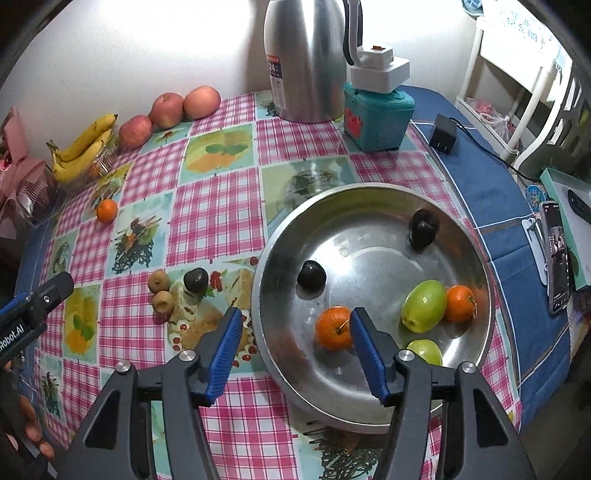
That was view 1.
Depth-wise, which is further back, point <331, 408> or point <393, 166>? The farther one is point <393, 166>.
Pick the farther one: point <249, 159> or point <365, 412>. Point <249, 159>, it's more distant.
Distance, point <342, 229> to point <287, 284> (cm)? Roughly 8.2 cm in a straight line.
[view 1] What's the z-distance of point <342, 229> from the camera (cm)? Maybe 23.3 cm.
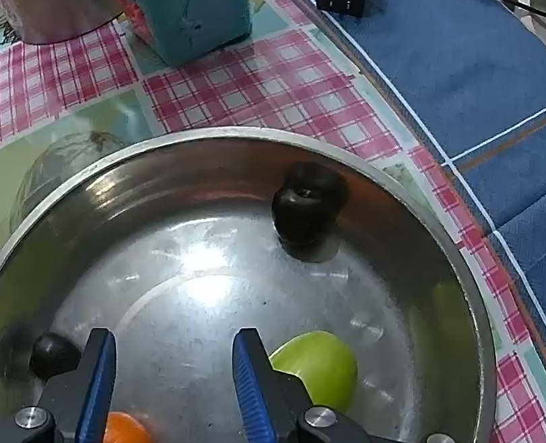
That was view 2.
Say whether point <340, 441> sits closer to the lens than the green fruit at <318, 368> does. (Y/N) Y
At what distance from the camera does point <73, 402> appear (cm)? 7.5 cm.
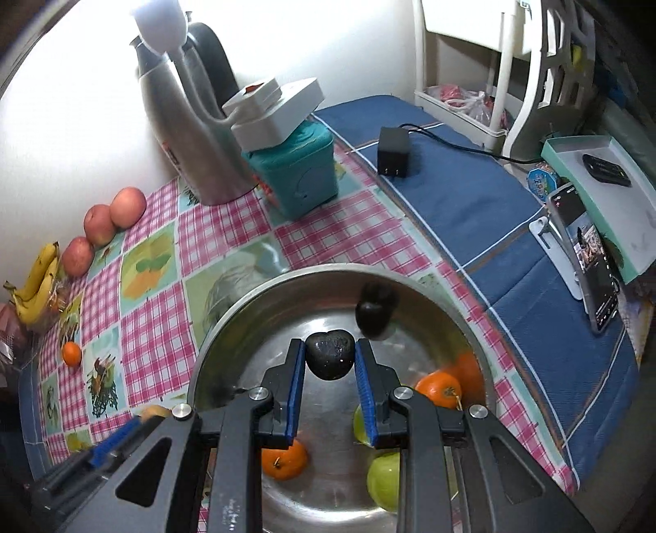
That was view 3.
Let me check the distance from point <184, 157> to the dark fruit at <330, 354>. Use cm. Close to 28.2 cm.
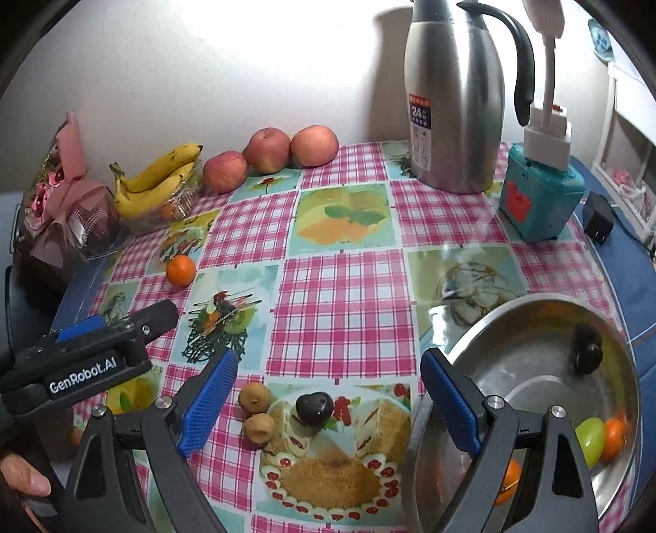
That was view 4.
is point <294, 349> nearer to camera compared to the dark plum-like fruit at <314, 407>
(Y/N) N
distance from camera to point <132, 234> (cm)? Maybe 41.4 cm.
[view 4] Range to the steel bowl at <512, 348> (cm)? The camera is 15.6 cm from the steel bowl at <512, 348>.
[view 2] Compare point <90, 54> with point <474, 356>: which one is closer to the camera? Point <474, 356> is closer.
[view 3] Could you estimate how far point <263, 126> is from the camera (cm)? Point <263, 126> sits about 17.7 cm away.
